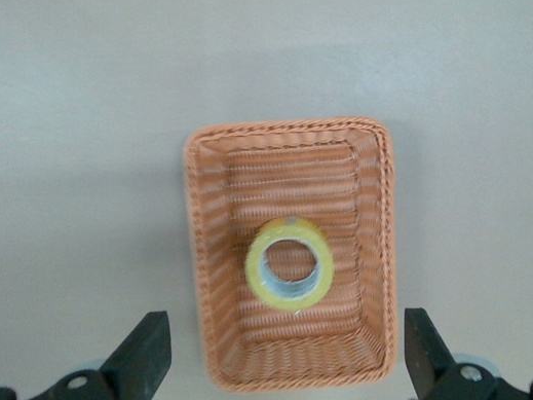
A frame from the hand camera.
[request] If a label said the tape @ column 284, row 295 is shorter than the basket @ column 324, row 172, would the label be inaccurate?
[reply] no
[request] Two boxes are each made to snugly fit one item, the basket @ column 324, row 172 or the tape @ column 284, row 295. Which box is made for the tape @ column 284, row 295, the smaller box or the bigger box?
[reply] the smaller box
